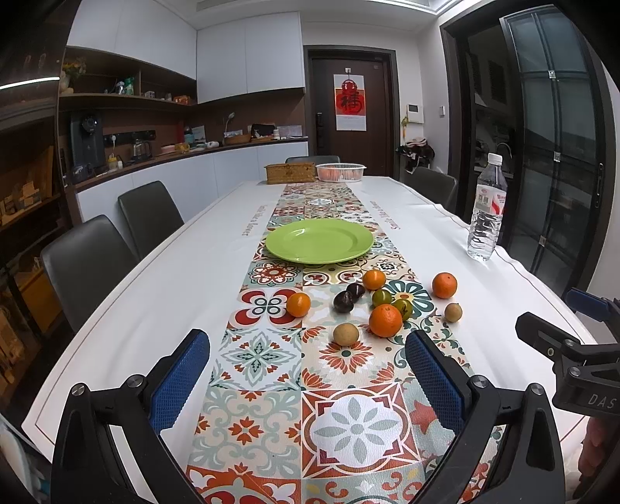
Distance from camera: which is greater, the spot at (x=347, y=209) or the spot at (x=274, y=138)? The spot at (x=274, y=138).
Estimate the camera's range to the spot at (x=258, y=432). In centimetres, please. Roughly is fine. 17 cm.
Please tell me whether the spot at (x=401, y=265) or the spot at (x=367, y=341) is farther from the camera. The spot at (x=401, y=265) is the more distant one.
